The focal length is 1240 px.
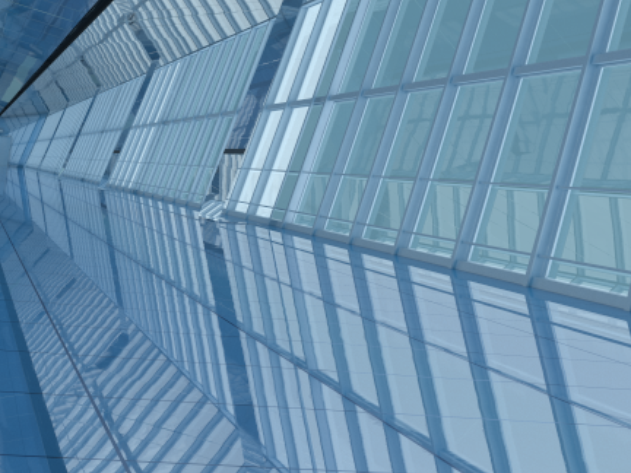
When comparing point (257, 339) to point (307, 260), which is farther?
point (307, 260)

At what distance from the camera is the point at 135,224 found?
742 inches

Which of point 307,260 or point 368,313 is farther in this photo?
point 307,260

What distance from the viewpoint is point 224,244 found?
51.1ft

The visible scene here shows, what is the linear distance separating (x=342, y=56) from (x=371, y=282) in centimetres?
1176

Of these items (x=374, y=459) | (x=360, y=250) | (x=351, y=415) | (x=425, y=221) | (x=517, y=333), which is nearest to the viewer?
(x=374, y=459)

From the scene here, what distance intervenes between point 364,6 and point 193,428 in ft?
62.9

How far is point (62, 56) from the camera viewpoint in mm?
35945

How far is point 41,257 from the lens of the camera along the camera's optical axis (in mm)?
10865

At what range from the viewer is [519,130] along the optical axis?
35.0m

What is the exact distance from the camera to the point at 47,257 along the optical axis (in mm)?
10927

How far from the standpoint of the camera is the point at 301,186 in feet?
75.0

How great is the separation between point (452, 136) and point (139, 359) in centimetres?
2975

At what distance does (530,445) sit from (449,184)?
29959 mm

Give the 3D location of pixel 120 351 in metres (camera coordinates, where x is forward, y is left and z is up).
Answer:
(5.96, 0.85, -0.47)

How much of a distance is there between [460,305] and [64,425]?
20.2ft

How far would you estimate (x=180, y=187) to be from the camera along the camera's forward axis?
34.4 metres

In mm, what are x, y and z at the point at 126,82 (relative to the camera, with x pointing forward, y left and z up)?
(58804, 8700, 6621)

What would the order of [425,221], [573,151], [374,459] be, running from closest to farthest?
[374,459] → [573,151] → [425,221]

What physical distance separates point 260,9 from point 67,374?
23.1 m

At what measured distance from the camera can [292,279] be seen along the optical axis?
36.5 feet

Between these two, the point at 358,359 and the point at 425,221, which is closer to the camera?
the point at 358,359

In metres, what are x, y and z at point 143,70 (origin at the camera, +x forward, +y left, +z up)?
(49.94, 6.71, 6.07)
